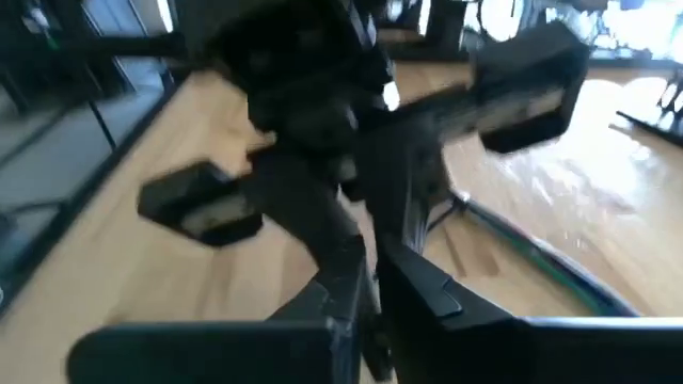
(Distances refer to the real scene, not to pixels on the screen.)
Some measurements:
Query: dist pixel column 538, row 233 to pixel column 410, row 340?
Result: Somewhere around 8.0 inches.
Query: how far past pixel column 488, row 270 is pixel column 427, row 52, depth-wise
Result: Around 12.1 inches deeper.
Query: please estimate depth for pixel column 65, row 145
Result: The camera is 68.5 inches from pixel column 65, row 145.
